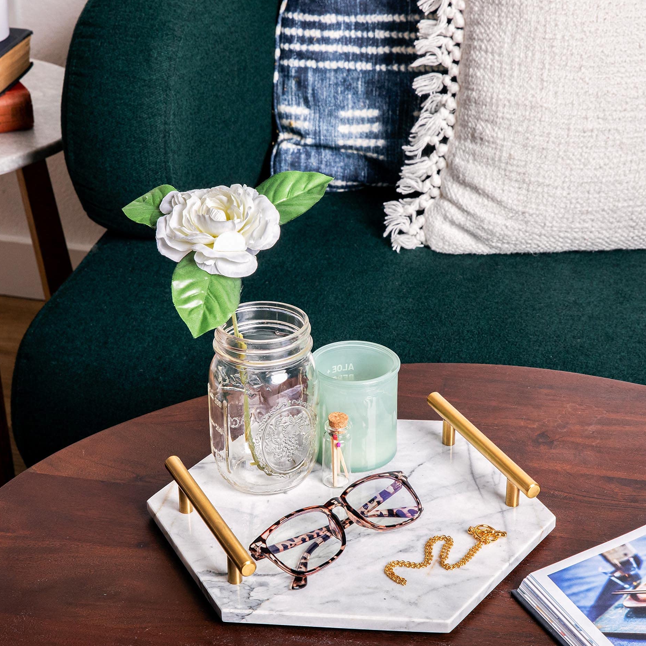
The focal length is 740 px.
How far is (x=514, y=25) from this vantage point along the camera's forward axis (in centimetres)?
101

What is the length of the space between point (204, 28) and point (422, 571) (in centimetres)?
83

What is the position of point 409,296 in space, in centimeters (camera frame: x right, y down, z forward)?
(12, -4, 102)

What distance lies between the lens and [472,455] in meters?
0.63

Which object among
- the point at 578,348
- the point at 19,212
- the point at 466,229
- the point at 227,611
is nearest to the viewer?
the point at 227,611

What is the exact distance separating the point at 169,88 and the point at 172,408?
50cm

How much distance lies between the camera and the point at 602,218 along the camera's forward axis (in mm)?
1066

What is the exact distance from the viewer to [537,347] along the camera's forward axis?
3.04 ft

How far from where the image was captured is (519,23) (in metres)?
1.01

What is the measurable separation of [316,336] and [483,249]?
0.32m

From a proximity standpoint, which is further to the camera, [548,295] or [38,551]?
[548,295]

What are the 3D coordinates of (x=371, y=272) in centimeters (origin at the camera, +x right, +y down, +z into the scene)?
(7, -7, 107)

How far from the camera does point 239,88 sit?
1.14 meters

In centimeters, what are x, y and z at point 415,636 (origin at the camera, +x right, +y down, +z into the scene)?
(6, 20, 47)

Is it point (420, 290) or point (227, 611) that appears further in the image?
point (420, 290)

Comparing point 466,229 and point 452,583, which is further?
point 466,229

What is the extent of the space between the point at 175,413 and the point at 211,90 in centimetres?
57

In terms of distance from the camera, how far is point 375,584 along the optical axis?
0.50 m

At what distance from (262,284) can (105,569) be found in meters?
0.56

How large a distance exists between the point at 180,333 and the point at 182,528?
435 millimetres

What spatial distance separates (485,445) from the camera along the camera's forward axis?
23.6 inches

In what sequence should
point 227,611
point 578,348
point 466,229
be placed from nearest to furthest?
point 227,611 < point 578,348 < point 466,229

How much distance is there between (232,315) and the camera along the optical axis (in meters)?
0.54
